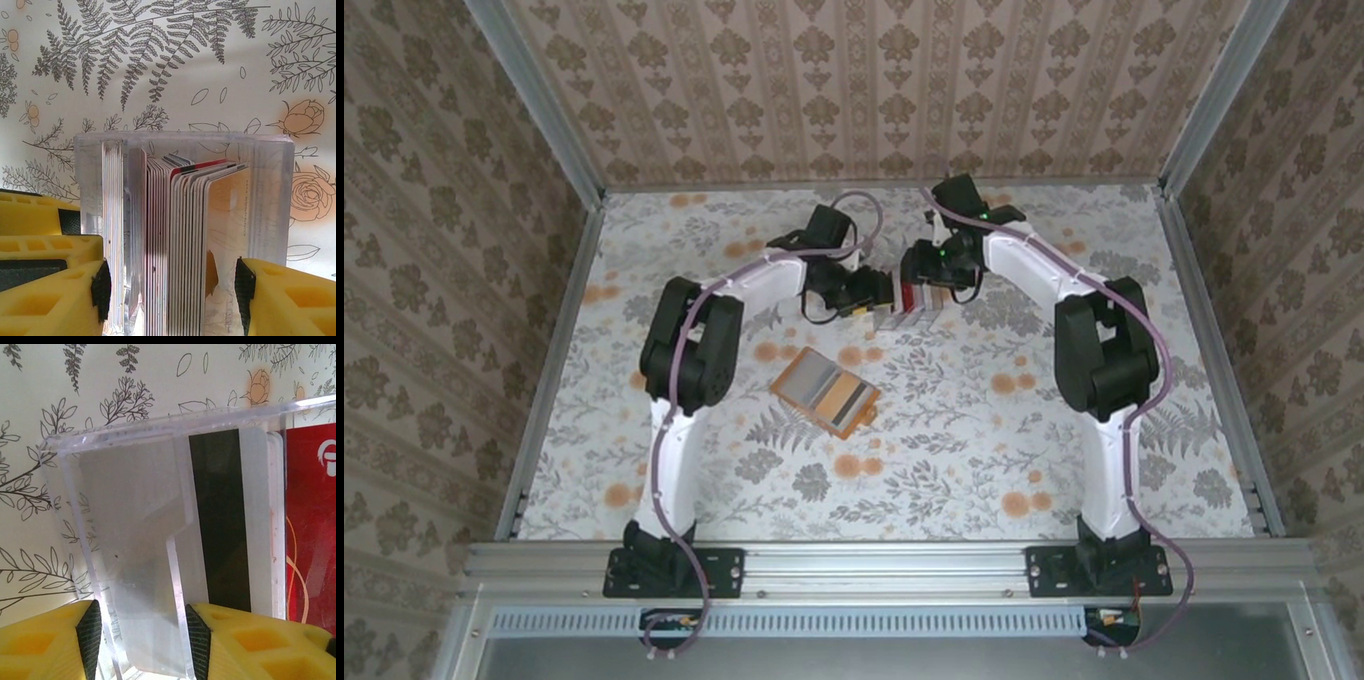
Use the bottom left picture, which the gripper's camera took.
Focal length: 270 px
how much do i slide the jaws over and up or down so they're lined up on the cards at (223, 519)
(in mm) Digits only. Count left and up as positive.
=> [-19, 37]
